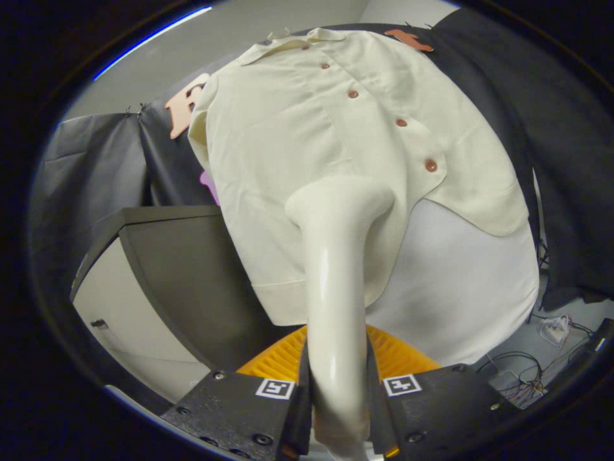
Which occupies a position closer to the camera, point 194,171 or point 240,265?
point 240,265

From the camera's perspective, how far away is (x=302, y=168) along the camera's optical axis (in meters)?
0.232

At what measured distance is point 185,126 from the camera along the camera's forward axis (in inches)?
24.37

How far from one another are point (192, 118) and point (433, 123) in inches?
14.58

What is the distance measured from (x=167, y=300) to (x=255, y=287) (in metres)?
0.118

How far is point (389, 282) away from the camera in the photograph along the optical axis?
0.216m

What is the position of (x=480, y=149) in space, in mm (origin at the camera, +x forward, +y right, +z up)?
(183, 218, 128)

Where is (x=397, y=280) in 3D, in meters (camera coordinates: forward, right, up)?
(0.214, 0.101, -0.065)

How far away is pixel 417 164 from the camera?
20.6cm

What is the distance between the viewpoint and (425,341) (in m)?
0.185

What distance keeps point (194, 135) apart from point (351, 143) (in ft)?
0.796

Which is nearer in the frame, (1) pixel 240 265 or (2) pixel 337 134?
(2) pixel 337 134

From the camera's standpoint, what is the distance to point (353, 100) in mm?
218

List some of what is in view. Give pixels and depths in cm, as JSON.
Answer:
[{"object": "hanging cream short-sleeved shirt", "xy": [322, 148], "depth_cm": 22.9}]

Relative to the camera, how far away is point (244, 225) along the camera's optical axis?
23.7 cm

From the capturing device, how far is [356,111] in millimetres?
218

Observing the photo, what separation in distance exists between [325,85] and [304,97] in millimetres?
39

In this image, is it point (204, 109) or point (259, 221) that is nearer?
point (259, 221)
